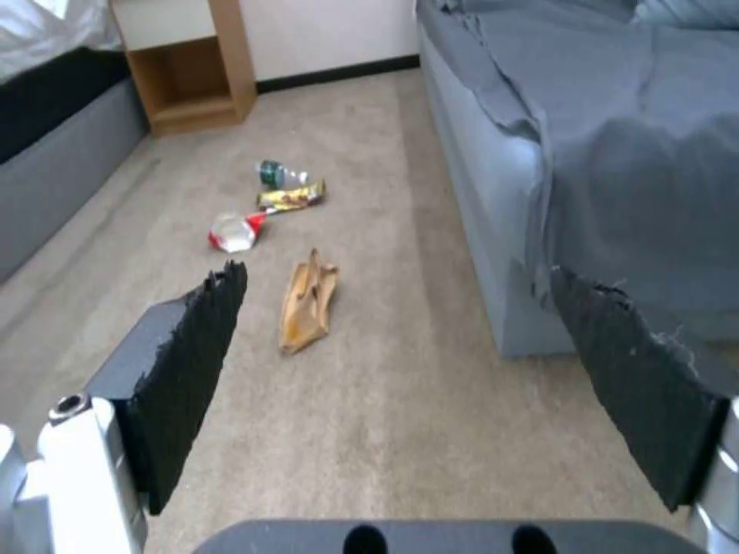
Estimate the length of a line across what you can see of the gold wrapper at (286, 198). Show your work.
Real size ≈ 20.3 cm
Opposite edges: (257, 205), (325, 191)
Apparent size = √((325 - 257)² + (205 - 191)²) = 69 px
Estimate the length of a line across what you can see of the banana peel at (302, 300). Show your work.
Real size ≈ 9.3 cm
Opposite edges: (284, 297), (328, 306)
Apparent size = √((328 - 284)² + (306 - 297)²) = 45 px
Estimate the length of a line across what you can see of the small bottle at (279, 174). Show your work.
Real size ≈ 15.3 cm
Opposite edges: (259, 174), (307, 174)
Apparent size = 307 - 259 = 48 px
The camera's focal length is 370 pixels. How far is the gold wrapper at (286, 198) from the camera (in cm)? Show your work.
Depth = focal length · real size / apparent size = 370 · 20.3 / 69 = 108.9 cm
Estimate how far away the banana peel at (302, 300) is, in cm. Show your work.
Depth = focal length · real size / apparent size = 370 · 9.3 / 45 = 76.5 cm
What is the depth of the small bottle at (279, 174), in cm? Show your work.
Depth = focal length · real size / apparent size = 370 · 15.3 / 48 = 117.9 cm
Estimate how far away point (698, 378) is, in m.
0.074
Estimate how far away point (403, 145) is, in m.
1.290
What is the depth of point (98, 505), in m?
0.057
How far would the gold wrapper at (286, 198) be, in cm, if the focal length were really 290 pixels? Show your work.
Depth = focal length · real size / apparent size = 290 · 20.3 / 69 = 85.3 cm
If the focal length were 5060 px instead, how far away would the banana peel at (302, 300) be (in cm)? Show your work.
Depth = focal length · real size / apparent size = 5060 · 9.3 / 45 = 1045.7 cm
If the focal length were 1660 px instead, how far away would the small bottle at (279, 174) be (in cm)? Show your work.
Depth = focal length · real size / apparent size = 1660 · 15.3 / 48 = 529.1 cm
